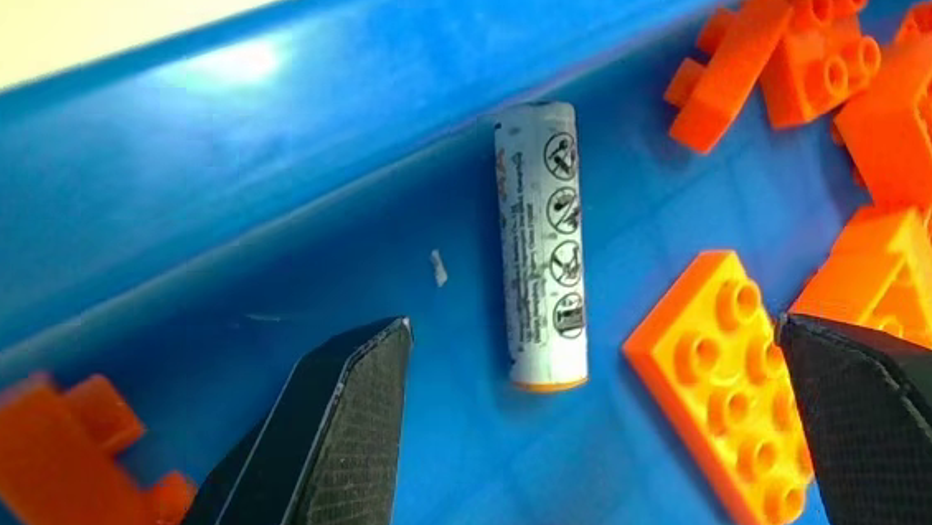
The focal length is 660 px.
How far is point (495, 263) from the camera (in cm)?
11.6
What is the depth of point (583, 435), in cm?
12.6
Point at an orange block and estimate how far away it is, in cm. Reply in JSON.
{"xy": [721, 385], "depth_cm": 13.3}
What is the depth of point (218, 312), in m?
0.088
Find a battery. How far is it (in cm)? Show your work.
Location: (536, 248)
Opposite edges: (501, 249), (580, 245)
Size in pixels = sqrt((580 - 501)**2 + (249 - 245)**2) = 79 px
Real size ~ 1.3 cm
Depth = focal length * real size / size in pixels = 660 * 1.3 / 79 = 10.9 cm
